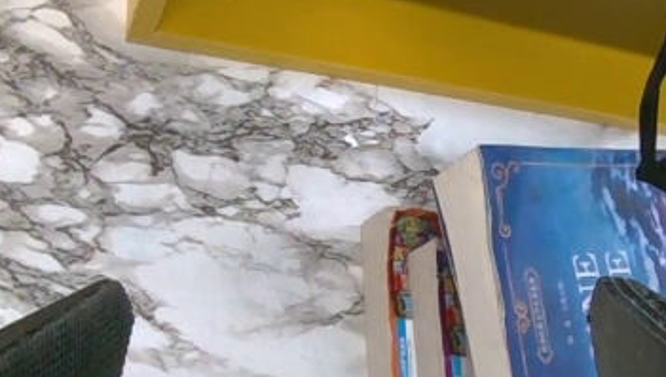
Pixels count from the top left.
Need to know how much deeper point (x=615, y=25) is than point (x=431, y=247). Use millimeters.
179 millimeters
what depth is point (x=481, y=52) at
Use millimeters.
508 millimeters
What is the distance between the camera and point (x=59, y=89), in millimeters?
405 millimeters
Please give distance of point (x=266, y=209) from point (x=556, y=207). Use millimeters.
147 millimeters
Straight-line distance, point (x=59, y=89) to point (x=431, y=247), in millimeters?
193 millimeters
